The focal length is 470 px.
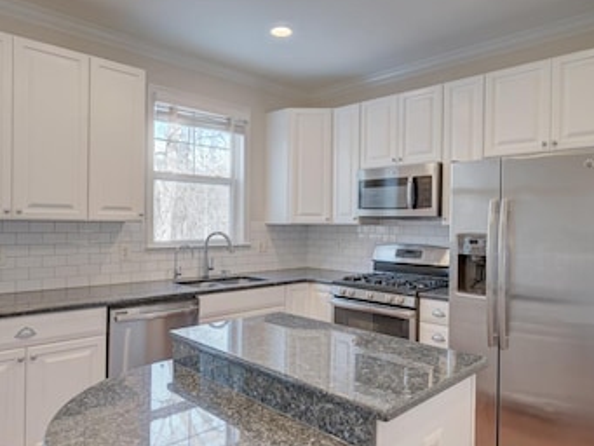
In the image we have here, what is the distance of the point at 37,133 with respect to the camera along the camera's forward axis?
8.99 feet

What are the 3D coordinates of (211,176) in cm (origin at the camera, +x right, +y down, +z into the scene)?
(-75, -40, 410)

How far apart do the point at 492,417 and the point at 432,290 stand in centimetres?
86

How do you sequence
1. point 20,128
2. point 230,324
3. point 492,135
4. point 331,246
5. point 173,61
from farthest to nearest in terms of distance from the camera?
point 331,246 → point 173,61 → point 492,135 → point 20,128 → point 230,324

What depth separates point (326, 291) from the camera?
12.5 ft

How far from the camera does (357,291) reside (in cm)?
352

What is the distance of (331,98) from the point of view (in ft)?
15.5

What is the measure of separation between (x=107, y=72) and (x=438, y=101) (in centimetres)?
233

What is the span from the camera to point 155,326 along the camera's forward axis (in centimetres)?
294

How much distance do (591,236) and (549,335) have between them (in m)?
0.57

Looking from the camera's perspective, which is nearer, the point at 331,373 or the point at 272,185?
the point at 331,373

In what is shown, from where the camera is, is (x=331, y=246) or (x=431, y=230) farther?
(x=331, y=246)

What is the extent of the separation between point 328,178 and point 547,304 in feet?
7.20

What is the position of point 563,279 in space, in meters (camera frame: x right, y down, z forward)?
(1.39, 0.30, 2.47)

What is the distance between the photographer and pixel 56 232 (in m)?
3.12

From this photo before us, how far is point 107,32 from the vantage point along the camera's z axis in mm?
3329

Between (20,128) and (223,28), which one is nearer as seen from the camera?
(20,128)

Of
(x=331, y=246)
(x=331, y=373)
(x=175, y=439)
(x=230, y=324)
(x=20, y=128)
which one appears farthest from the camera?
(x=331, y=246)

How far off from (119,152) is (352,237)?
225 cm

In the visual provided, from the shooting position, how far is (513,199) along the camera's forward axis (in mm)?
2655

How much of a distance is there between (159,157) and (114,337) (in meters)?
1.57

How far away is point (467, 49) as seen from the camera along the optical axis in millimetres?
3603

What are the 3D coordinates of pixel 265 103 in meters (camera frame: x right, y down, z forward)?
(-0.30, -1.14, 4.47)
